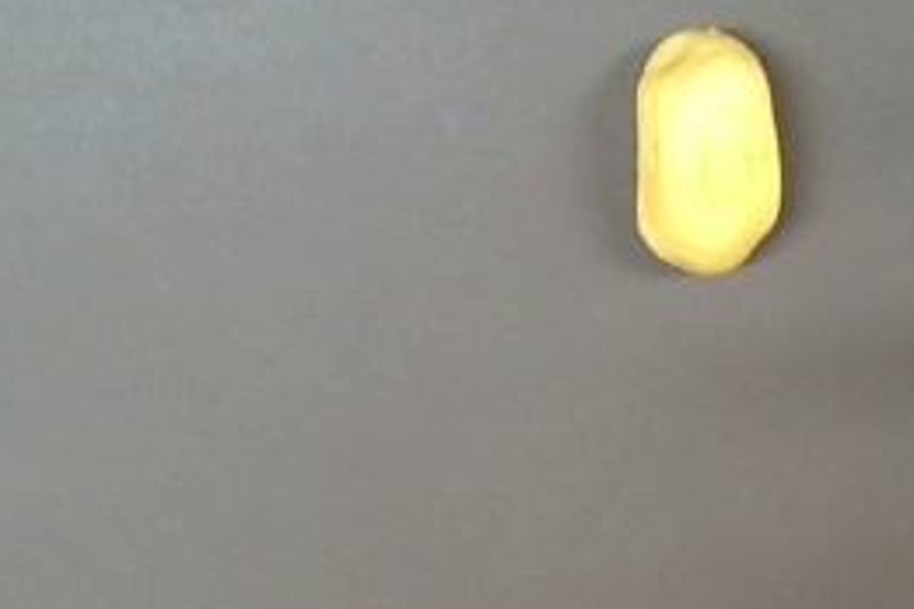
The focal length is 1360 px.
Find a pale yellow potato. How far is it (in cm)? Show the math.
Pixel: (709, 176)
Edge pixels: (709, 29), (709, 271)
Apparent span = 271 − 29 = 242 px
Physical span ≈ 9.1 cm
Distance from the camera = focal length × physical span ÷ apparent span = 1360 × 9.1 ÷ 242 = 51.1 cm
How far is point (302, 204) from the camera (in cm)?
56.1
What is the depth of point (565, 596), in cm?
60.7
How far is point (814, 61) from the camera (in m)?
0.536
